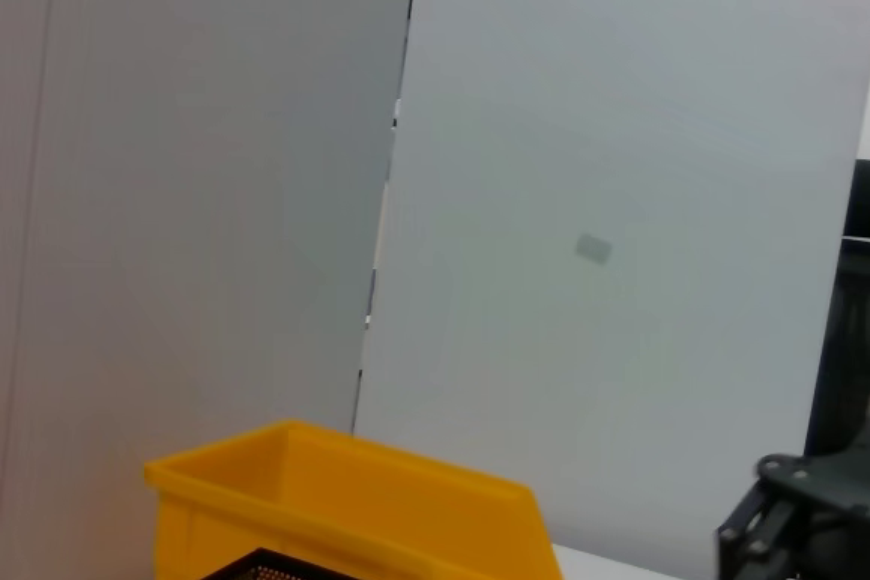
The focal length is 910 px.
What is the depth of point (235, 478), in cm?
57.3
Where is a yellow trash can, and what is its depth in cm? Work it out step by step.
Location: (453, 540)
Opposite edges: (158, 522), (541, 522)
Size in the image = 541 - 158 = 383 px
Physical size ≈ 22.1 cm
Distance from the camera = focal length * physical size / size in the image = 910 * 22.1 / 383 = 52.5 cm
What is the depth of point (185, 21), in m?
0.551
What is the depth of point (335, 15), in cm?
70.8
